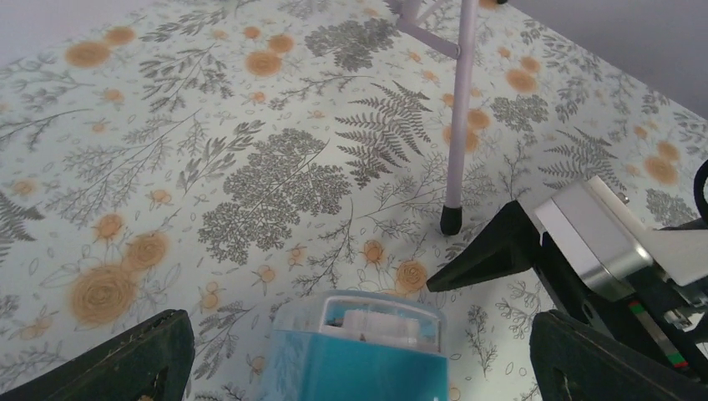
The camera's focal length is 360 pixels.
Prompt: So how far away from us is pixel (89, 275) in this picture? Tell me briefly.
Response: The depth of pixel (89, 275) is 27.4 cm.

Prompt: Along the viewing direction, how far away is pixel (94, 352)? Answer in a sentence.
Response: From where the picture was taken, pixel (94, 352) is about 6.9 cm away.

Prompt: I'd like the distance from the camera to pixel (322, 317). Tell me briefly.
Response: In camera coordinates, pixel (322, 317) has a depth of 9.8 cm.

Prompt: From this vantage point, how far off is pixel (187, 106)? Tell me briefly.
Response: Measured from the camera, pixel (187, 106) is 36.5 cm away.

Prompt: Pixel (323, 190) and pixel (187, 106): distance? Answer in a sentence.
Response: The real-world distance between pixel (323, 190) and pixel (187, 106) is approximately 16.6 cm.

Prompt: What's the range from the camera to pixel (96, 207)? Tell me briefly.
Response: Judging by eye, pixel (96, 207) is 30.0 cm from the camera.

